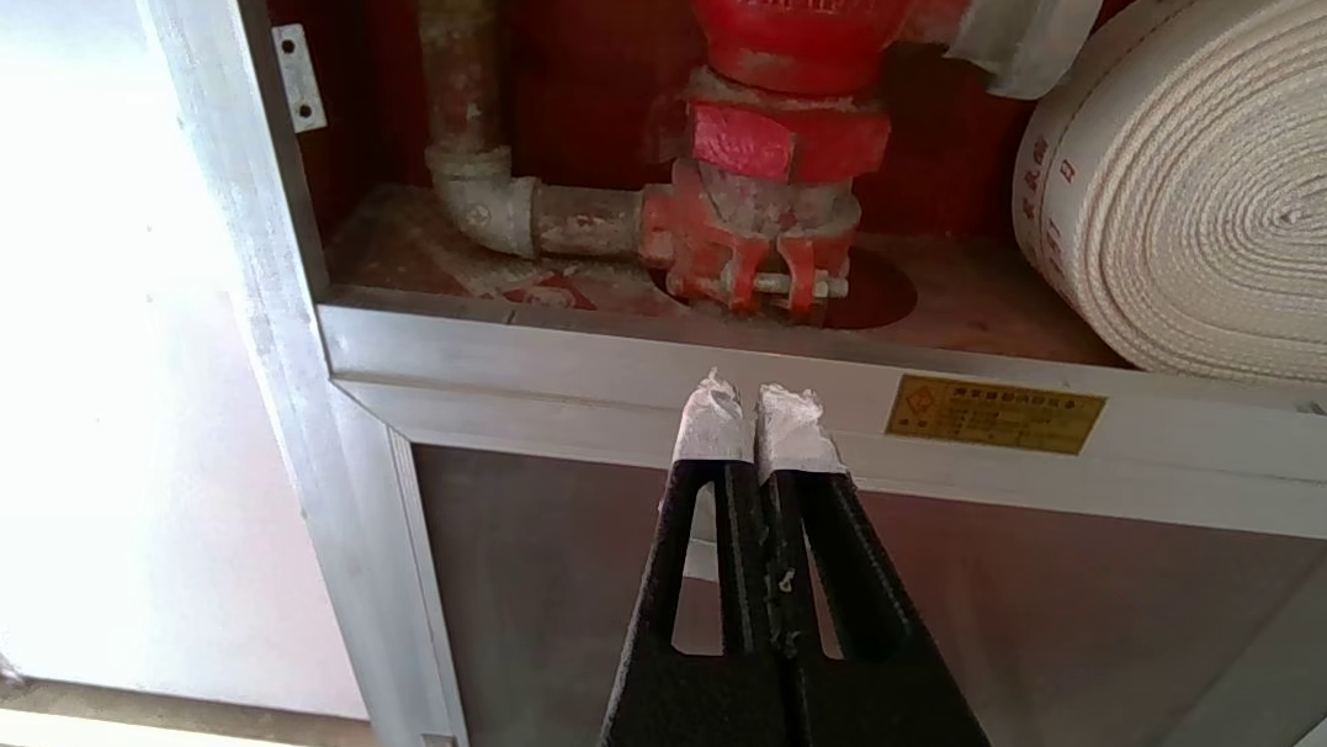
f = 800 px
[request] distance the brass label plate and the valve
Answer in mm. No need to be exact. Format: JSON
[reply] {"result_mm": 153}
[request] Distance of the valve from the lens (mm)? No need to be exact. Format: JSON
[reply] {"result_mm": 337}
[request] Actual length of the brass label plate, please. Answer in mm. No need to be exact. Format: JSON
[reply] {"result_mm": 93}
